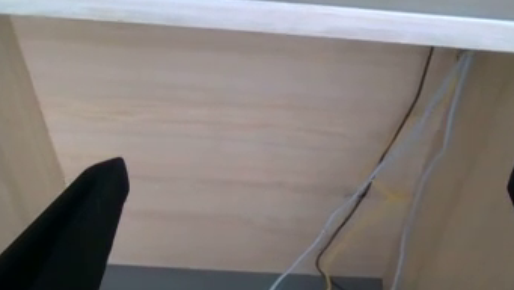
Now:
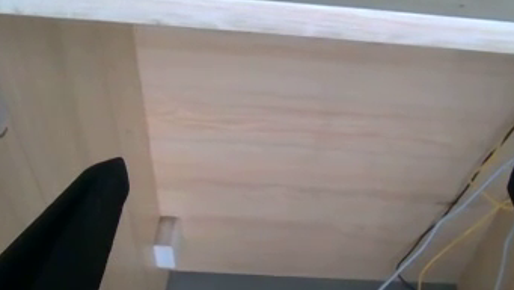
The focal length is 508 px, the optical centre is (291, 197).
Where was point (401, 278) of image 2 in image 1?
[321, 272]
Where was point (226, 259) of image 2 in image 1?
[148, 251]
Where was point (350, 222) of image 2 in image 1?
[263, 215]
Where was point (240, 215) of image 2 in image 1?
[152, 206]
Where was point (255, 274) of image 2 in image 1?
[179, 266]
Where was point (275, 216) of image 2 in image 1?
[186, 208]
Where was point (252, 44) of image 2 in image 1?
[129, 34]
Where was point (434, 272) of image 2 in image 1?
[357, 267]
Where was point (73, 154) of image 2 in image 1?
out of view
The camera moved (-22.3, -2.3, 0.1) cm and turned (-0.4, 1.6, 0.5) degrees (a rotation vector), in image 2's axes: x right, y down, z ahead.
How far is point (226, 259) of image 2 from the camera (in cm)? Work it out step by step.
In image 1: (148, 251)
Lens distortion: small
With the camera's turn undone = (148, 251) rotated by (0.4, -1.6, -0.5) degrees = (133, 249)
Shift in x = 133 − 226 = -93 px
Pixels from centre = 133 − 291 = -158 px
Depth = (focal length × move right − pixels from centre × move ahead) ÷ shift = (508 × (-22.3) − (-158) × 0.1) ÷ (-93) = (-11328.4 − (-15.8)) ÷ (-93) = -11312.6 ÷ (-93) = 121.6 cm
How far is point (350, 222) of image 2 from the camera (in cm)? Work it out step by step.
In image 1: (263, 215)
Lens distortion: small
With the camera's turn undone = (263, 215) rotated by (0.4, -1.6, -0.5) degrees = (249, 212)
Shift in x = 249 − 350 = -101 px
Pixels from centre = 249 − 291 = -42 px
Depth = (focal length × move right − pixels from centre × move ahead) ÷ shift = (508 × (-22.3) − (-42) × 0.1) ÷ (-101) = (-11328.4 − (-4.2)) ÷ (-101) = -11324.2 ÷ (-101) = 112.1 cm
